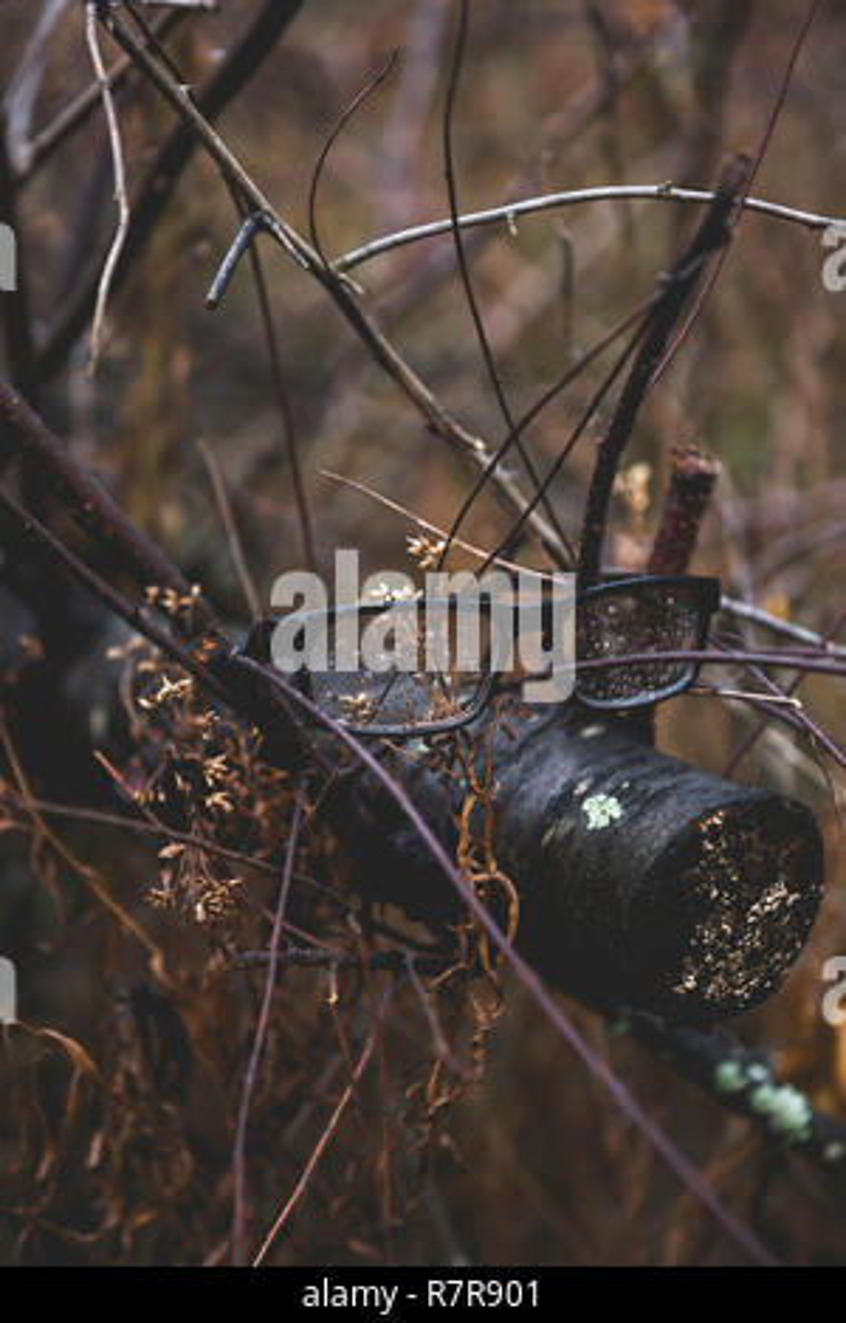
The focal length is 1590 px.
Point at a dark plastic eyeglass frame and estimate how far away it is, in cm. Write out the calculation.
Pixel: (492, 681)
Opposite edges: (249, 653), (706, 630)
Apparent size = √((706 − 249)² + (653 − 630)²) = 458 px
Real size ≈ 14.0 cm
Depth = focal length × real size / apparent size = 1590 × 14.0 / 458 = 48.6 cm
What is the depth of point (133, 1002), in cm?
60.4
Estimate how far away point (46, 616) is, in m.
0.651
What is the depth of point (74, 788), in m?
0.649
